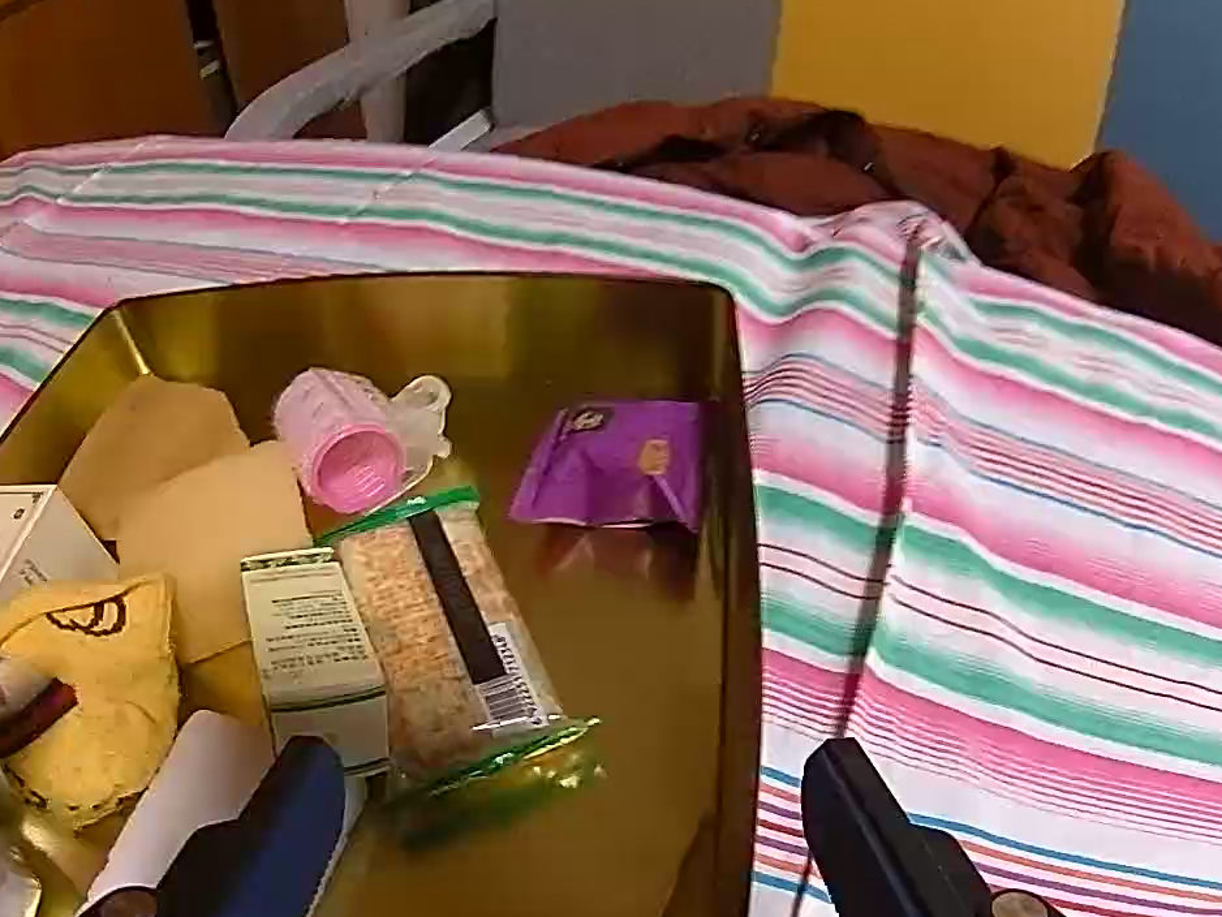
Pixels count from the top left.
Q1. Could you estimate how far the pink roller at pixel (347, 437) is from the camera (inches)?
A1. 10.0 inches.

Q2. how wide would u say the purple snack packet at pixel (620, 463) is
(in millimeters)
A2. 57 millimeters.

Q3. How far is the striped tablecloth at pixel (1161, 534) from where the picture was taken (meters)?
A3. 0.267 meters.

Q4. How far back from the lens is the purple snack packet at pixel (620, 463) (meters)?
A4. 0.251 meters.

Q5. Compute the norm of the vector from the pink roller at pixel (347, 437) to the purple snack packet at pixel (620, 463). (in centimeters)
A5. 8.9 centimeters.

